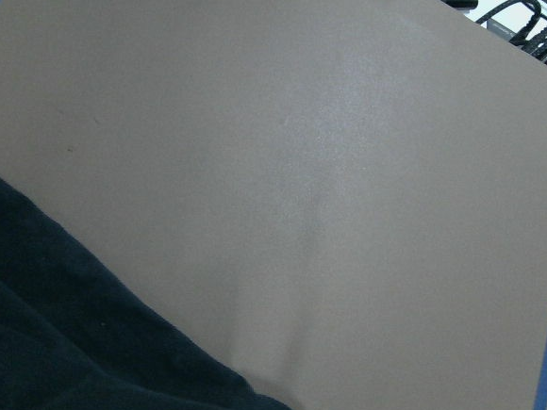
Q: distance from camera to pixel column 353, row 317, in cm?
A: 25.7 cm
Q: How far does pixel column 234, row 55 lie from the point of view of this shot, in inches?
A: 10.5 in
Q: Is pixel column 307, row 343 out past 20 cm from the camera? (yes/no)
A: Yes
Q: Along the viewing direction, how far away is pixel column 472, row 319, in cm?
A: 28.1 cm
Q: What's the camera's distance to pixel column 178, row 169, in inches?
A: 9.6 in
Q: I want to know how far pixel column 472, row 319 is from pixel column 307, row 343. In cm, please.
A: 11.4 cm
